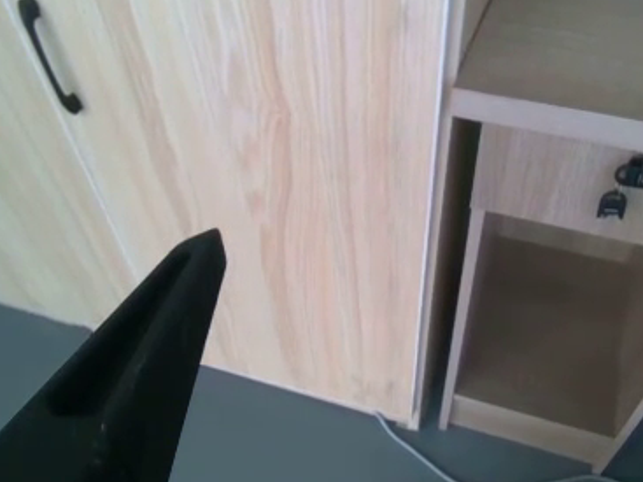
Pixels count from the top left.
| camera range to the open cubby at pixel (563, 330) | 0.985 m |
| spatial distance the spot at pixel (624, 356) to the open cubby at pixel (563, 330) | 0.115 m |
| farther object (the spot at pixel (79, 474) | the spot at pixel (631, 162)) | the spot at pixel (631, 162) |
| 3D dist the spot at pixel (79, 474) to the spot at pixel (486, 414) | 0.969 m |
